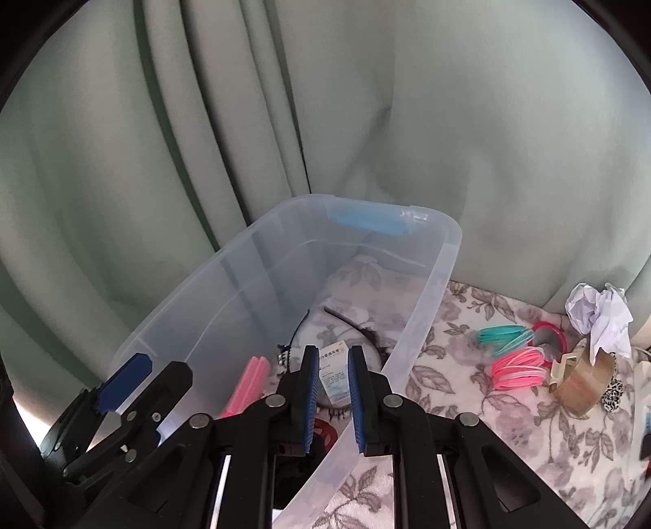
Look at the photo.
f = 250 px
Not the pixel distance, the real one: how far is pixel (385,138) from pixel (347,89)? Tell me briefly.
It's about 7.6 centimetres.

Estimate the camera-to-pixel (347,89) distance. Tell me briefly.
The camera is 22.0 centimetres from pixel (347,89).

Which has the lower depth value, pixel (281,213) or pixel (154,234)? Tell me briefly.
Closer: pixel (154,234)

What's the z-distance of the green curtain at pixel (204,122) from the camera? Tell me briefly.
19.5 centimetres, roughly.

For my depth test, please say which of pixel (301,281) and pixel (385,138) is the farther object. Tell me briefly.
Pixel (301,281) is the more distant one.

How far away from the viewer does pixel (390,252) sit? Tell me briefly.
Close to 26.9 centimetres.

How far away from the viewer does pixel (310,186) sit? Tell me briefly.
That's 33.1 centimetres.

